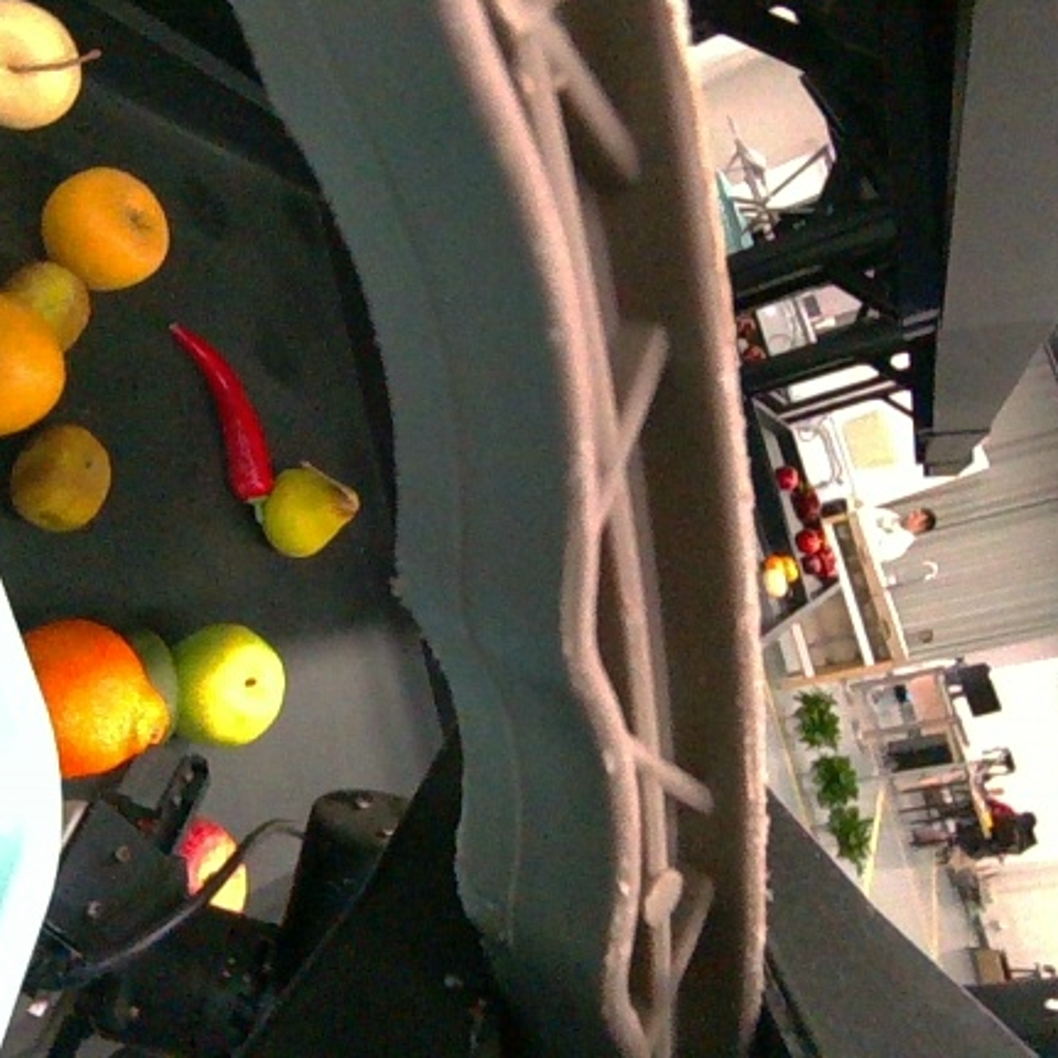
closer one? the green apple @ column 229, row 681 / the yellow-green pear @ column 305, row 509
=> the green apple
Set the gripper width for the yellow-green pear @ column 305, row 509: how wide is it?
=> 7.0 centimeters
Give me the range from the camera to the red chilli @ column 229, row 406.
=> 76.6 centimeters
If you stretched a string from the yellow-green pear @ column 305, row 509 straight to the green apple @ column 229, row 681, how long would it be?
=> 18.6 centimeters
